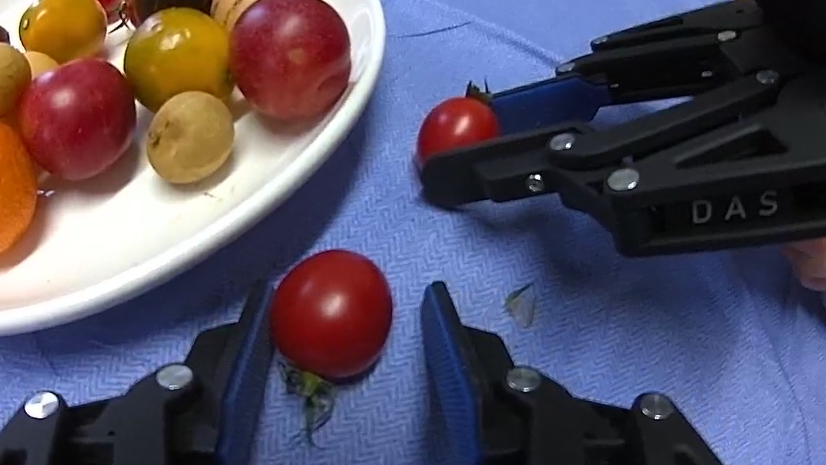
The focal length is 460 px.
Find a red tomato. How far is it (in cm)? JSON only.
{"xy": [333, 305], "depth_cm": 9.9}
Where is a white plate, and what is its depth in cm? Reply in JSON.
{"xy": [106, 238], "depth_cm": 12.4}
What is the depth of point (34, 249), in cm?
11.7
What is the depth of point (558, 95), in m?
0.14
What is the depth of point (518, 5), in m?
0.24
